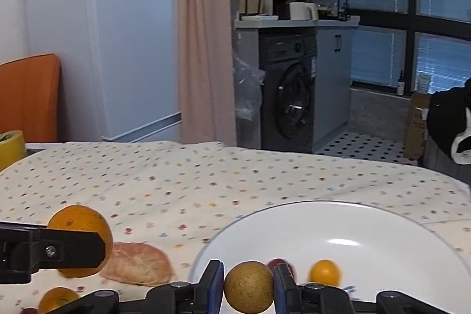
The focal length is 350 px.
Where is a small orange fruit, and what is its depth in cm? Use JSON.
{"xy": [325, 271], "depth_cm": 25.1}
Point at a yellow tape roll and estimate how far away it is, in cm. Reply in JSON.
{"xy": [5, 149], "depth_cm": 48.6}
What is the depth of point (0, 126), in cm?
104.6
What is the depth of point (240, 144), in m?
1.631
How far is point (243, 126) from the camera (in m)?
1.603
